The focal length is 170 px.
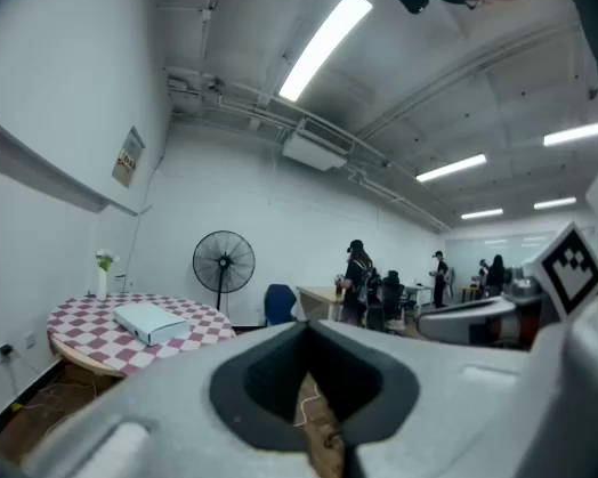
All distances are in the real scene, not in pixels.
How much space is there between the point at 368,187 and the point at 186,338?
3.351m

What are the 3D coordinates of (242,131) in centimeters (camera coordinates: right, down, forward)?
(-87.1, -165.0, 232.7)

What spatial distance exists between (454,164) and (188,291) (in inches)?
167.61

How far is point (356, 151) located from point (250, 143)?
1893mm

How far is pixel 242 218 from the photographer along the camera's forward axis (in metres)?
2.437

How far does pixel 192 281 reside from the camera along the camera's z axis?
6.766ft

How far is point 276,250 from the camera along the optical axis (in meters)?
2.652

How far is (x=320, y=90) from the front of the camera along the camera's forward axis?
1857mm

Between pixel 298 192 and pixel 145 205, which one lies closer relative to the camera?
pixel 145 205

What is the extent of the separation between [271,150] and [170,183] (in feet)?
5.363

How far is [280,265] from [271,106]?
7.824ft

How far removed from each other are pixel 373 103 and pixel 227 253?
9.125 ft

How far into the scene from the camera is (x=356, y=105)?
1.984m

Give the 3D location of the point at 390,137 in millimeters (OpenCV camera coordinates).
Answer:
(1613, -1789, 2555)

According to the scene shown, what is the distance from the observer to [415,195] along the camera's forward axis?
12.803 feet

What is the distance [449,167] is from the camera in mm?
2044

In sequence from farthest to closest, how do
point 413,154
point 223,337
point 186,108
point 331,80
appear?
1. point 413,154
2. point 186,108
3. point 331,80
4. point 223,337

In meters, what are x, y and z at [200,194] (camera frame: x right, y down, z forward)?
(-1.376, -0.618, 2.174)

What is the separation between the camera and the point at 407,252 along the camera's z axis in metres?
4.338

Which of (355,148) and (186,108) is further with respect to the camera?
(355,148)

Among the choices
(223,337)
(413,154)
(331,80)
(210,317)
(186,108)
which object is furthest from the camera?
(413,154)

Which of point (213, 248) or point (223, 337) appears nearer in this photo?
point (223, 337)

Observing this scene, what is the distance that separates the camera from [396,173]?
3.451 meters
